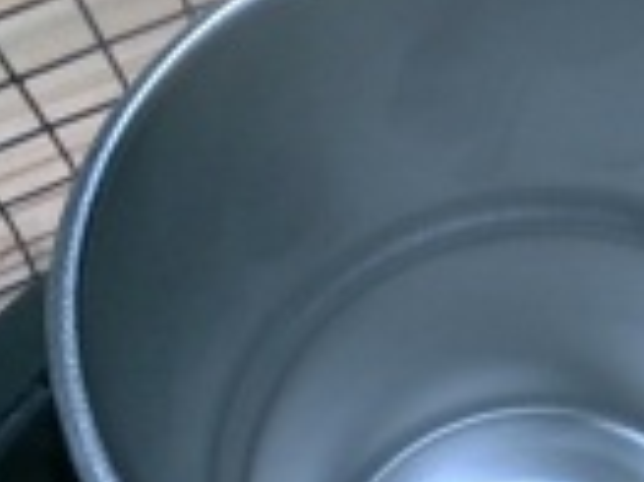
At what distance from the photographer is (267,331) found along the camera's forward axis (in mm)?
99

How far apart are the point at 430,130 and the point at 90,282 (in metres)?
0.037

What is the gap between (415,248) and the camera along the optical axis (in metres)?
0.107

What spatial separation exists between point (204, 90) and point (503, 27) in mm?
27

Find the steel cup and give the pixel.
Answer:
[612,371]

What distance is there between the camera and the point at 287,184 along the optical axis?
0.306ft

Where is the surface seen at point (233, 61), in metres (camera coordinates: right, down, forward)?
(-0.006, -0.014, 0.083)

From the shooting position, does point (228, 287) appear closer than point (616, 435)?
Yes

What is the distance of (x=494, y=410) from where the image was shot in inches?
5.21

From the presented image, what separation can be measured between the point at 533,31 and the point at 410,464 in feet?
0.202

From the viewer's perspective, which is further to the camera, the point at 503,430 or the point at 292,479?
the point at 503,430

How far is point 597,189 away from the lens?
103 millimetres

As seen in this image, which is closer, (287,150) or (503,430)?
(287,150)

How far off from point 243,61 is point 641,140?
39mm

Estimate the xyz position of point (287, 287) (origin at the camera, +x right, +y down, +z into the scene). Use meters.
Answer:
(-0.003, 0.004, 0.099)

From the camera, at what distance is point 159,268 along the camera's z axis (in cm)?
8.3

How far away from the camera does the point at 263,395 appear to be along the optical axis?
0.331ft

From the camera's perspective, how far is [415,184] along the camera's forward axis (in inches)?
3.97
